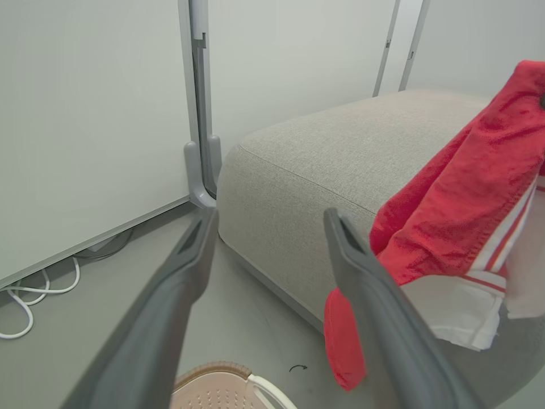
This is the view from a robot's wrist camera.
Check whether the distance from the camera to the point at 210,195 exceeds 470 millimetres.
Yep.

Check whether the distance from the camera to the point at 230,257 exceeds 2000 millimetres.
Nope.

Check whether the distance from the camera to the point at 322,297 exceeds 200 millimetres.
Yep.

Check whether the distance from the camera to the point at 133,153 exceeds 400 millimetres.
Yep.

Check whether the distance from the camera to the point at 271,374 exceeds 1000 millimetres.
Nope.

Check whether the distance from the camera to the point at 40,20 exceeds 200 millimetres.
Yep.

